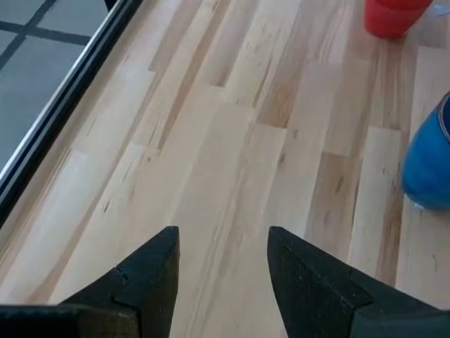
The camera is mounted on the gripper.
Input: Could the gripper sweep through the whole left half of the photo and hit the red mug?
Output: no
Input: Where should a robot be, left or right of the red mug, to push it away from the side edge of the picture it's nearest?
Output: right
